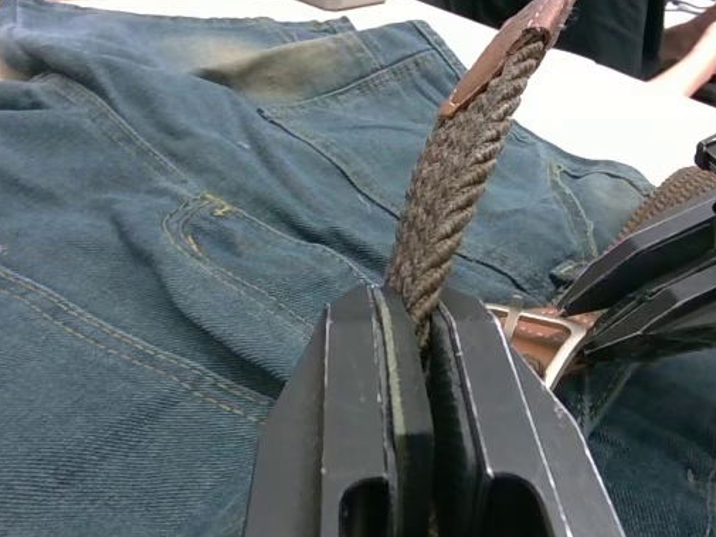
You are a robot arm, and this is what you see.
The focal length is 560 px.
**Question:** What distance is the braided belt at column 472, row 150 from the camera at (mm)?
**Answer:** 87 mm

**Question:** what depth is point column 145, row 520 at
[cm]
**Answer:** 14.7 cm

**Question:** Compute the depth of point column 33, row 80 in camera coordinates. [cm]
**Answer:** 30.9 cm

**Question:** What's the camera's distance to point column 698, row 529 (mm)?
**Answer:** 166 mm

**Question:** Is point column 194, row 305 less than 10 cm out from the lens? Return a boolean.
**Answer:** false

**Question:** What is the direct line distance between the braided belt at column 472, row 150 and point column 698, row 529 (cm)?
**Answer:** 15.4 cm

